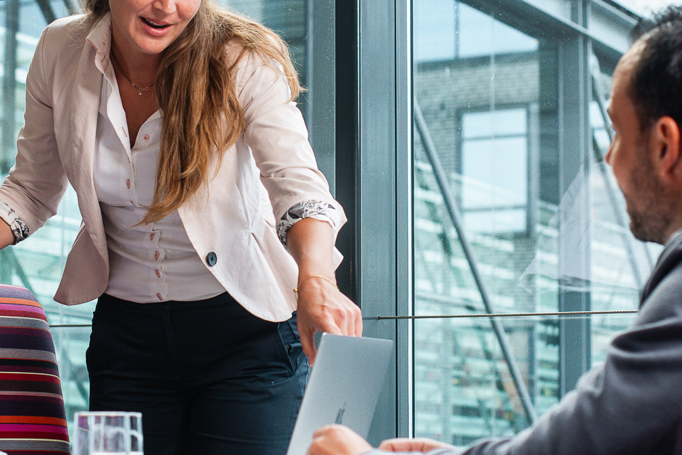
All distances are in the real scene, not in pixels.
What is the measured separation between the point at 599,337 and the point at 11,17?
2028mm

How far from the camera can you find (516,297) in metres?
2.96

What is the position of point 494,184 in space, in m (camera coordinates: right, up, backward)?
(0.37, 0.10, -3.00)

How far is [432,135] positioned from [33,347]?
1270mm

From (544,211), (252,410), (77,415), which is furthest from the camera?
(544,211)

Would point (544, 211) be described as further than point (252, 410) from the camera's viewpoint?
Yes

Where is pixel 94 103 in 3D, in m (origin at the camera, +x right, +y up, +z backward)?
(-0.45, 0.23, -2.23)

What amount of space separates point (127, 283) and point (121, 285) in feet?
0.05

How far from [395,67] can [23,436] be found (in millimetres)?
1415

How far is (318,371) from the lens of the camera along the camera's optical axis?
135cm

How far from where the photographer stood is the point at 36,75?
235 centimetres

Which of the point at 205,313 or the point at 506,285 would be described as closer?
the point at 205,313

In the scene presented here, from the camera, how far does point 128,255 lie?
7.23ft

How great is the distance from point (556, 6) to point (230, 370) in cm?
134

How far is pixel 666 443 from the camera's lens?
0.99 meters

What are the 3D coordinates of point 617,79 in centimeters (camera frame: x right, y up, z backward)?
(26, 14, -120)

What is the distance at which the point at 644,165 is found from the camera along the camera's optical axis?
114 cm

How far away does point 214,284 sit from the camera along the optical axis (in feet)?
7.06

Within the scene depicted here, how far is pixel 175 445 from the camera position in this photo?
215 cm

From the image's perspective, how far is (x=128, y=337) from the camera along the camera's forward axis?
7.14 ft

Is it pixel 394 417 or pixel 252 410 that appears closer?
pixel 252 410

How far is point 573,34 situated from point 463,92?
11.6 inches

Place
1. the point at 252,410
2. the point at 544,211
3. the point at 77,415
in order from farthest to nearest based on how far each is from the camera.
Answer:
the point at 544,211 → the point at 252,410 → the point at 77,415
